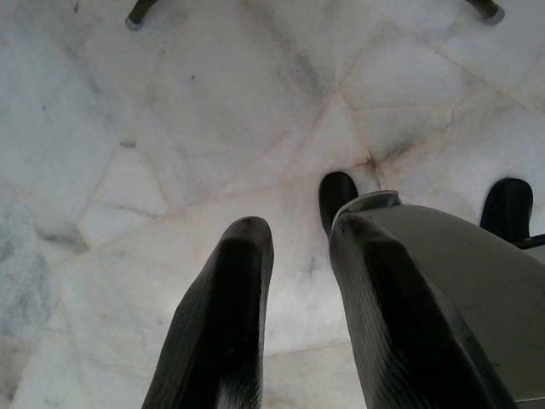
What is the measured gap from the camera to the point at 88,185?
699 mm

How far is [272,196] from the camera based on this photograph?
650 millimetres

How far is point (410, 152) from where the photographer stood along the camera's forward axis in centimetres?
61.6

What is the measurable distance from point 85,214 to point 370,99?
59.8cm

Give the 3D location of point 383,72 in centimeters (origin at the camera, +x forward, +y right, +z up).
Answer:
(61.1, 18.9, 23.2)

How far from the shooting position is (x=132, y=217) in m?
0.691

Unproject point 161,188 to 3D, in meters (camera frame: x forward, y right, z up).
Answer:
(0.676, -0.222, 0.031)

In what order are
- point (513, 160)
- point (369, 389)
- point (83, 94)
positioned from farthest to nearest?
1. point (83, 94)
2. point (513, 160)
3. point (369, 389)

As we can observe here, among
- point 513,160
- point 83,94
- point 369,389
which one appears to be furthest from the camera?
point 83,94

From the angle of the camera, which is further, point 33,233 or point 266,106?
point 33,233

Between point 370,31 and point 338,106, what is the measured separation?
137 millimetres

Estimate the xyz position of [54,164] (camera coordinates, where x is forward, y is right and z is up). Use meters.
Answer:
(0.705, -0.449, 0.083)

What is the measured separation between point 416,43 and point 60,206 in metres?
0.750

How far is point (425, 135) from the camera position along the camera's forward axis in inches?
24.07

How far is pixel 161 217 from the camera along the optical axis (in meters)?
0.682

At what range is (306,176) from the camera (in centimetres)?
64.0

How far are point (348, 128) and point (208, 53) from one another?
0.957 ft

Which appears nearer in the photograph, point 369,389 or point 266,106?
point 369,389

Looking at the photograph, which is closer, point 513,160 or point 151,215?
point 513,160

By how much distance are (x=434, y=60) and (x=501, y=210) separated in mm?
281

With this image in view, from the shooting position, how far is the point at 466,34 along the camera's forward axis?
592 mm

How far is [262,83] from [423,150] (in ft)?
1.019

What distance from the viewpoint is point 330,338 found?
65.6 cm
